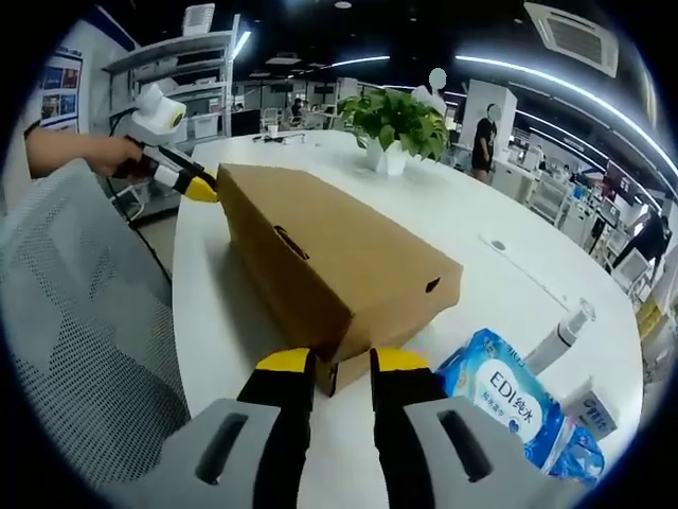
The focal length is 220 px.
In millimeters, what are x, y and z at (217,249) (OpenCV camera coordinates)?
(-197, -2, 322)

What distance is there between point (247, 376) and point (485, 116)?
5.899 meters

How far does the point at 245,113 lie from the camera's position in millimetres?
2142

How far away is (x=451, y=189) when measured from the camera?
27.49 inches

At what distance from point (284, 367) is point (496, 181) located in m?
3.265

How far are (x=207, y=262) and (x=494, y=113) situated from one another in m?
3.302

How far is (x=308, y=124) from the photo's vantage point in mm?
5332

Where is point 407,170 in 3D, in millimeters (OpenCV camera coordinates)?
(268, -321, 820)

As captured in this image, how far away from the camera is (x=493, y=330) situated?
23.4 cm

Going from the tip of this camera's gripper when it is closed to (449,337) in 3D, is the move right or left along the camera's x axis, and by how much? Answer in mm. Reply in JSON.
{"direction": "right", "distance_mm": 119}

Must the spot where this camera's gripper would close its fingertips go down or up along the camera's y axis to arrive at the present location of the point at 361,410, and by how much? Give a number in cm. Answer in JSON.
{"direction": "down", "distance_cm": 8.5}

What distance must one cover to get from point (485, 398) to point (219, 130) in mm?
2630

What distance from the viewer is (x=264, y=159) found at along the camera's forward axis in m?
0.779

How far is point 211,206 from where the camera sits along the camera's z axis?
1.456 feet

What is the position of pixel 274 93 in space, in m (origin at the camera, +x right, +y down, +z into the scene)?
(-1.900, -4.597, 5.158)

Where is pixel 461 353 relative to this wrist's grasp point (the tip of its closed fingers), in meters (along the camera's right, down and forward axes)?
(0.107, 0.044, 0.050)

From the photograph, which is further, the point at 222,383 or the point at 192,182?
the point at 192,182

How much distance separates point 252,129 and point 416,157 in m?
2.147

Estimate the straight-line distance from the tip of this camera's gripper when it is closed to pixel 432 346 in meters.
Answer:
0.140

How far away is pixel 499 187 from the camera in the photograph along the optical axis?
7.704 feet

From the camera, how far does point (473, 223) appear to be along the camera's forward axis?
490 millimetres

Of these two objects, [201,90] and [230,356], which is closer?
[230,356]

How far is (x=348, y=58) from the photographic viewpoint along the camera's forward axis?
4.197 m

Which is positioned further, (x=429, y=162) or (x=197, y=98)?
(x=197, y=98)

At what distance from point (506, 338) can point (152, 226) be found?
8.519 feet

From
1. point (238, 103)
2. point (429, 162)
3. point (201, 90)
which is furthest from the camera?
point (238, 103)

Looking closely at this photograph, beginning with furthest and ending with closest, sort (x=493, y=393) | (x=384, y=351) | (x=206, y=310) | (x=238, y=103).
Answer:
(x=238, y=103) → (x=206, y=310) → (x=493, y=393) → (x=384, y=351)
